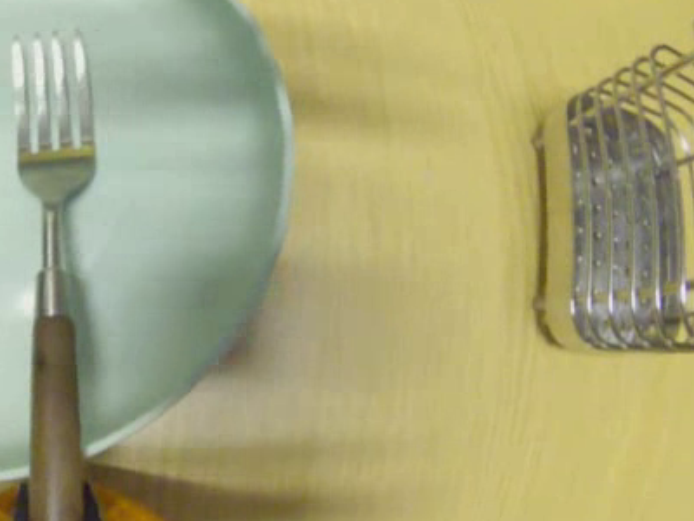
The fork at x=52, y=188 has a depth from the camera of 13.8 centimeters.
The distance between the lens and the green plate at x=157, y=49 is 15.7 centimeters.
The distance from the round wooden table at x=417, y=188 to the fork at x=52, y=188 is 11.7 centimeters.
In this image, the depth of the spot at x=236, y=315 is roughly 14.1 centimeters.
The camera sees the round wooden table at x=417, y=188 at a depth of 18.8 centimeters.
